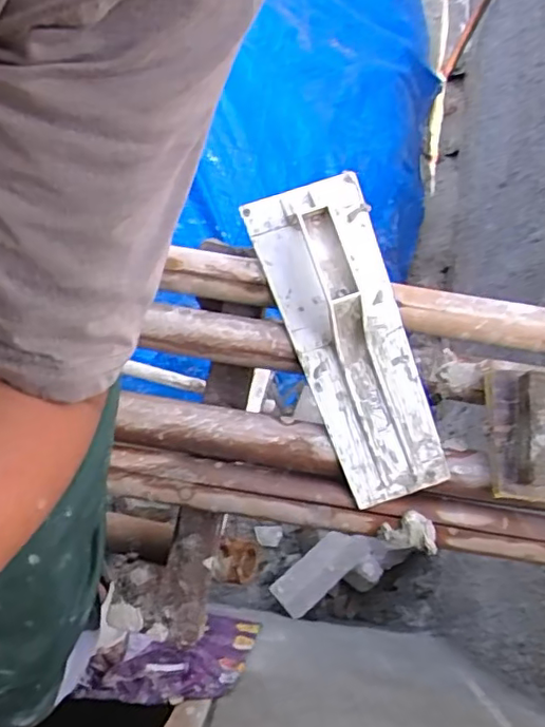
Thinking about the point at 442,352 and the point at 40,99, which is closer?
the point at 40,99

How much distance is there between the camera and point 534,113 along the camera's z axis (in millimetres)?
1804

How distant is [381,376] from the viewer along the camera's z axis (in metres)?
0.536

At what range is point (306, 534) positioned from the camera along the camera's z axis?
6.854ft

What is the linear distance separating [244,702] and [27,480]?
831mm

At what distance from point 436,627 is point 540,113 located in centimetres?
159.8

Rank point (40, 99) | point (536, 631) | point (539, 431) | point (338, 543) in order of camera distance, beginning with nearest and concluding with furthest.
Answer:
point (40, 99) < point (539, 431) < point (536, 631) < point (338, 543)

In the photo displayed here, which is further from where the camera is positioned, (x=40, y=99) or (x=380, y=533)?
(x=380, y=533)

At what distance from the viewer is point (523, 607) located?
1.342 metres

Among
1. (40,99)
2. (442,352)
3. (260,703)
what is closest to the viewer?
(40,99)

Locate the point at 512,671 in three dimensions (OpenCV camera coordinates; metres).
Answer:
(0.538, 0.690, 1.347)

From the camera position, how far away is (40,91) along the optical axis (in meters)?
0.180

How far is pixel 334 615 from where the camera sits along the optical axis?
204.5 cm

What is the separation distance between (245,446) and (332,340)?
121 millimetres

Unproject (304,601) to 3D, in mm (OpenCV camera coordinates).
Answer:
(100, 738, 1882)

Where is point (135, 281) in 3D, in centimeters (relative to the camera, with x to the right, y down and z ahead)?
(-5.4, -3.2, 24.3)

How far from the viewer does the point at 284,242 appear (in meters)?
0.562

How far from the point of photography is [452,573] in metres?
1.947

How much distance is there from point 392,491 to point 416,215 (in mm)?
2111

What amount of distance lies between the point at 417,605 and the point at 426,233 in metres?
1.382

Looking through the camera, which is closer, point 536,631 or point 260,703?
point 260,703

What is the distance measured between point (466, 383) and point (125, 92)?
1.405 feet

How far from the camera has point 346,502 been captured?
1.702 feet
